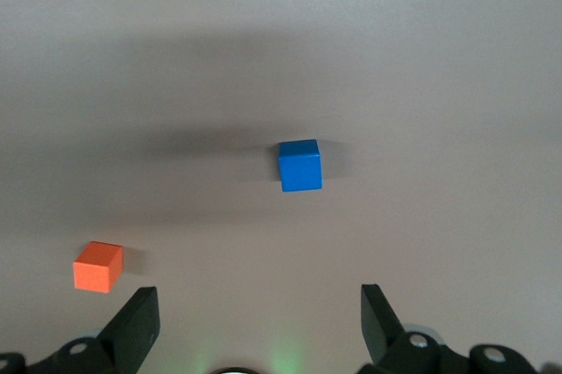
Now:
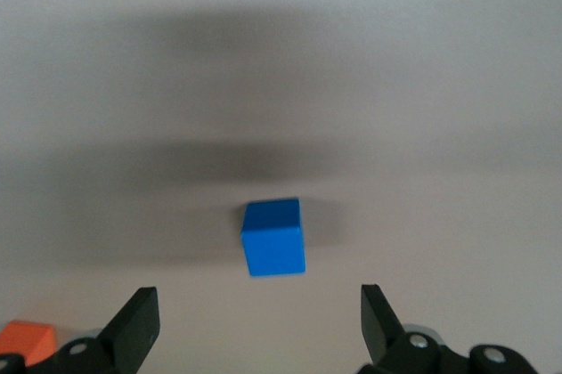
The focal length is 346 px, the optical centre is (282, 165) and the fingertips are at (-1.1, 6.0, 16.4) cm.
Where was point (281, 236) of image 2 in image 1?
[306, 159]
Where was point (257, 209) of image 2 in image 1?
[288, 144]
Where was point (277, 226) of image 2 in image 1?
[303, 153]
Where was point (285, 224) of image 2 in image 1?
[309, 152]
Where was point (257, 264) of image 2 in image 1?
[288, 181]
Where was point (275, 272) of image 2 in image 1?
[301, 188]
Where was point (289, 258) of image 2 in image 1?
[310, 177]
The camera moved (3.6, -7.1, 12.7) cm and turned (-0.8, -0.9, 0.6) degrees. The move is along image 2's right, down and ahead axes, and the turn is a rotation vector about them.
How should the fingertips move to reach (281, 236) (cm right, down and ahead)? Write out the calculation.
In image 1: (306, 159)
Lens distortion: small
Corrected for the turn = (306, 159) rotated by (0.8, 0.9, -0.6) degrees = (311, 154)
Shift in y = 154 - 236 = -82 px
Pixels from centre = 154 - 165 = -11 px
Depth = (focal length · move down - pixels from centre · move ahead) / shift = (346 · (-7.1) - (-11) · 12.7) / (-82) = (-2456.6 - (-139.7)) / (-82) = -2316.9 / (-82) = 28.3 cm
Right of the camera = (x - centre x) · depth / focal length = (281 - 282) · 28.3 / 346 = -0.1 cm
Down from the camera = (y - centre y) · depth / focal length = (236 - 165) · 28.3 / 346 = 5.8 cm
Offset = (right, down, depth) - fingertips = (-0.1, 5.8, 28.3) - (-1.1, 6.0, 16.4) = (1.0, -0.2, 11.9) cm
If I closed now, would that point be between the fingertips? no
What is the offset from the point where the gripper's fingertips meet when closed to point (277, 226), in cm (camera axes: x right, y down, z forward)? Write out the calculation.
In image 1: (303, 153)
Lens distortion: small
Corrected for the turn = (303, 153) rotated by (0.8, 0.9, -0.6) degrees = (308, 148)
Shift in y = 148 - 226 = -78 px
Pixels from centre = 148 - 165 = -17 px
Depth = (focal length · move down - pixels from centre · move ahead) / shift = (346 · (-7.1) - (-17) · 12.7) / (-78) = (-2456.6 - (-215.9)) / (-78) = -2240.7 / (-78) = 28.7 cm
Right of the camera = (x - centre x) · depth / focal length = (277 - 282) · 28.7 / 346 = -0.4 cm
Down from the camera = (y - centre y) · depth / focal length = (226 - 165) · 28.7 / 346 = 5.1 cm
Offset = (right, down, depth) - fingertips = (-0.4, 5.1, 28.7) - (-1.1, 6.0, 16.4) = (0.7, -0.9, 12.3) cm
If I closed now, would that point be between the fingertips? no
